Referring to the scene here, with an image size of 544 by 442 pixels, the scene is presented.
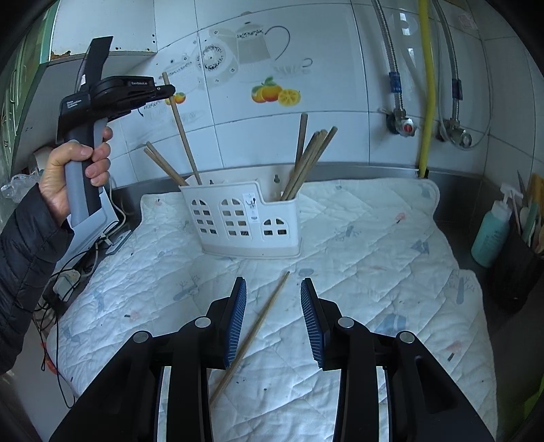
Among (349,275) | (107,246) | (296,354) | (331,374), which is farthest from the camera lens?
(107,246)

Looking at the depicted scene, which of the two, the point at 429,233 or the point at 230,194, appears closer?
the point at 230,194

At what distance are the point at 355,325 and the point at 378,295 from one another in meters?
0.223

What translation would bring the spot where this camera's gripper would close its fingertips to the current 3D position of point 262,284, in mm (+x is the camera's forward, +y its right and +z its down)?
(186, -15, 45)

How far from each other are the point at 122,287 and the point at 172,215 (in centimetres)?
26.0

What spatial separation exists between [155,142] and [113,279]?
37.1cm

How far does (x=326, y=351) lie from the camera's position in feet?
0.223

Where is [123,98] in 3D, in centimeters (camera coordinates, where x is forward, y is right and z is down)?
(15.5, -16.6, -15.0)

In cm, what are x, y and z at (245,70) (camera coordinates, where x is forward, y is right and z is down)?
(33.5, -5.3, -32.9)

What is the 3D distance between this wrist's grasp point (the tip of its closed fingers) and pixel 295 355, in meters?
0.138

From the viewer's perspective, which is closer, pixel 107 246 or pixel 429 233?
pixel 429 233

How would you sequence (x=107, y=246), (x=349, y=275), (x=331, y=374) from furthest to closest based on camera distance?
(x=107, y=246)
(x=349, y=275)
(x=331, y=374)

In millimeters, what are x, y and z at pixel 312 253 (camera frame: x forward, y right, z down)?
(356, 72, 38)

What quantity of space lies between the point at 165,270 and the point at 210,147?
29.7 cm

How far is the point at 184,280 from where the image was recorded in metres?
0.341

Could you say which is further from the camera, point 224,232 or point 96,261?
point 96,261

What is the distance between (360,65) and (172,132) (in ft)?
1.501

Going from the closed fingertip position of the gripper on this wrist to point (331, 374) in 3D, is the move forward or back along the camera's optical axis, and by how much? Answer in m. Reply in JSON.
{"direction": "forward", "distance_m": 0.053}

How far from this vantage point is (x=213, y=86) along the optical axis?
0.366m

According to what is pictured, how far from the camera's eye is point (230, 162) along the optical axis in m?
0.469

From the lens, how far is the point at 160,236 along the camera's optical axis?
478mm

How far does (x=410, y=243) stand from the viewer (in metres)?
0.328

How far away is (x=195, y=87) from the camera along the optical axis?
372mm

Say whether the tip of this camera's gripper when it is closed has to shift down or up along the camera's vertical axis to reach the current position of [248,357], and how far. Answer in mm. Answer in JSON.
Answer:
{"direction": "down", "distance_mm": 114}

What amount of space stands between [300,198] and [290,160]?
0.086 metres

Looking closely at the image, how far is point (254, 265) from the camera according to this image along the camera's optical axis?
1.153 ft

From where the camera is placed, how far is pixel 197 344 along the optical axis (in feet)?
0.209
